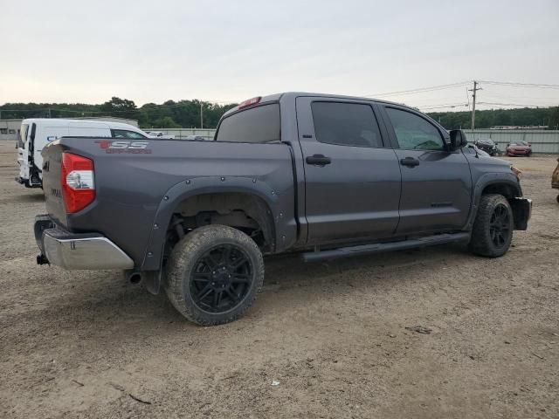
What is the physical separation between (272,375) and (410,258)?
3.15m

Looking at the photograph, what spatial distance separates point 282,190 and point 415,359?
1.63m

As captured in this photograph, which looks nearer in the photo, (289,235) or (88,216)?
(88,216)

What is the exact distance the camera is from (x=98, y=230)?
2842 millimetres

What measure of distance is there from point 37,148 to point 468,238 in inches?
394

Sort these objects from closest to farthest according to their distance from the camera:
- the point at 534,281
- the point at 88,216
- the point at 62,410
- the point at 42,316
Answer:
1. the point at 62,410
2. the point at 88,216
3. the point at 42,316
4. the point at 534,281

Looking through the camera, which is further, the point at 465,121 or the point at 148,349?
the point at 465,121

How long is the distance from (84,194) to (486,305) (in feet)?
11.3

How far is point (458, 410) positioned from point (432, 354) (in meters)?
0.59

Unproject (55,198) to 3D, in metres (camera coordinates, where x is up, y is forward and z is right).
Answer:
(0.08, 3.16, -1.72)

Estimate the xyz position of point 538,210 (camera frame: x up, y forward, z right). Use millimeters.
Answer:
(-28, 8938, 5617)

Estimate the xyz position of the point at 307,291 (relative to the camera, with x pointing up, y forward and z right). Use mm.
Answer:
(-806, 4066, 280)

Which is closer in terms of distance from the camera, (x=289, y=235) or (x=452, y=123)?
(x=289, y=235)

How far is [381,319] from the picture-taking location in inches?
134

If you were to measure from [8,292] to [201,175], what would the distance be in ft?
8.01

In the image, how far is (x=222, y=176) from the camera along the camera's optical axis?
321 cm

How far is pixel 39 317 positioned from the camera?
11.3 feet

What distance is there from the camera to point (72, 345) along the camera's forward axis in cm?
297

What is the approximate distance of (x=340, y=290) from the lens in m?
4.07

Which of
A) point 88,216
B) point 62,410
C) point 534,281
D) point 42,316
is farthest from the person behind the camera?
point 534,281

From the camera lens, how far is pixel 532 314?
3486 mm

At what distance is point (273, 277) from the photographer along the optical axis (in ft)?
14.8

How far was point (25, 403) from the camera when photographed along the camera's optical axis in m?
2.30
